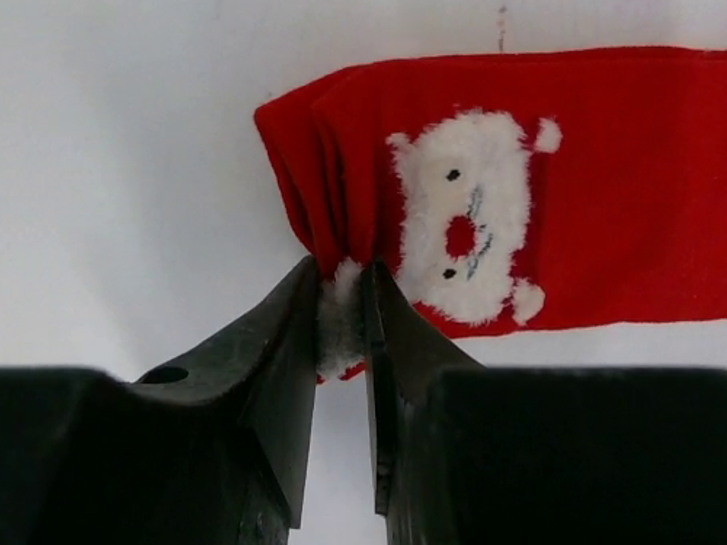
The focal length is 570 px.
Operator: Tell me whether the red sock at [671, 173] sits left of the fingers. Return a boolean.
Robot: false
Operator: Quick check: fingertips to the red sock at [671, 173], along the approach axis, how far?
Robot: 1.3 centimeters
